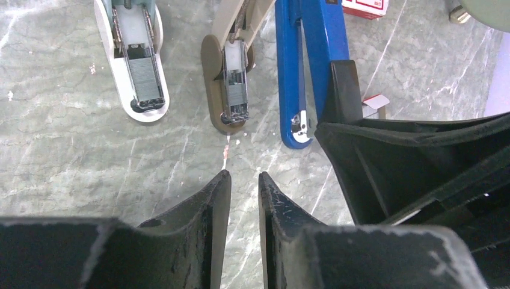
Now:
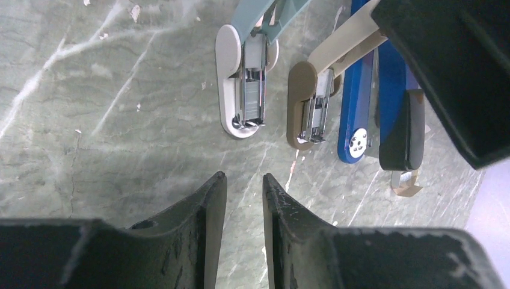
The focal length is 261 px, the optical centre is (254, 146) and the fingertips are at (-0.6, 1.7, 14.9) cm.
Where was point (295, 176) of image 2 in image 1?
[231, 161]
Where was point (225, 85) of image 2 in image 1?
[116, 66]
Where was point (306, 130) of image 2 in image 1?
[226, 109]
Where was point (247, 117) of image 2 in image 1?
[141, 98]
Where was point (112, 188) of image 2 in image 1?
out of view
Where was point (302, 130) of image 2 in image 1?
[223, 110]
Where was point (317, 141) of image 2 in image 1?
[242, 119]
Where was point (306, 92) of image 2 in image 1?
[215, 67]
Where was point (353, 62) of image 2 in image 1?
[257, 28]
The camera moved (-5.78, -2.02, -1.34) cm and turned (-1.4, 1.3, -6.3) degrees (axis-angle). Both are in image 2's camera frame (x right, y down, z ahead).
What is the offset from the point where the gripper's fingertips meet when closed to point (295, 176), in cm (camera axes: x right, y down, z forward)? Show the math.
In image 1: (231, 161)
Lens distortion: small
Without the rotation = (231, 161) rotated by (1.4, -1.3, 6.3) degrees = (224, 152)
Parallax in x = 224 - 295 = -71 px
Pixels from centre = 224 - 254 = -30 px
Depth = (focal length × move right - pixels from centre × move ahead) / parallax = (261 × (-5.78) - (-30) × (-1.34)) / (-71) = (-1508.58 - 40.2) / (-71) = -1548.78 / (-71) = 21.8 cm
Right of the camera = (x - centre x) × depth / focal length = (295 - 254) × 21.8 / 261 = 3.4 cm
Down from the camera = (y - centre y) × depth / focal length = (176 - 146) × 21.8 / 261 = 2.5 cm
From the fingertips = (right, down, depth) - fingertips = (3.4, 2.5, 21.8) - (-0.6, 1.7, 14.9) = (4.0, 0.8, 6.9) cm
Would closing now pinch that exact spot? no
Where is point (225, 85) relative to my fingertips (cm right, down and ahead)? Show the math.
In image 1: (116, 66)
Lens distortion: small
Without the rotation = (116, 66) rotated by (1.4, -1.3, 6.3) degrees = (117, 43)
Parallax in x = 117 - 225 = -108 px
Pixels from centre = 117 - 254 = -137 px
Depth = (focal length × move right - pixels from centre × move ahead) / parallax = (261 × (-5.78) - (-137) × (-1.34)) / (-108) = (-1508.58 - 183.58) / (-108) = -1692.16 / (-108) = 15.7 cm
Right of the camera = (x - centre x) × depth / focal length = (225 - 254) × 15.7 / 261 = -1.7 cm
Down from the camera = (y - centre y) × depth / focal length = (85 - 146) × 15.7 / 261 = -3.7 cm
From the fingertips = (right, down, depth) - fingertips = (-1.7, -3.7, 15.7) - (-0.6, 1.7, 14.9) = (-1.1, -5.4, 0.8) cm
Would closing now pinch that exact spot? no
